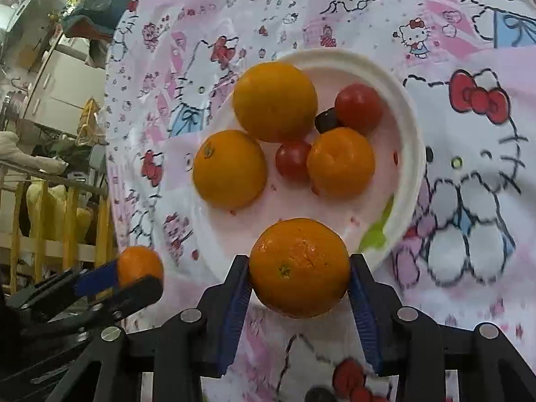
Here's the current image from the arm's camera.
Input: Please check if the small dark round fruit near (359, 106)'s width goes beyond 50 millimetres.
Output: No
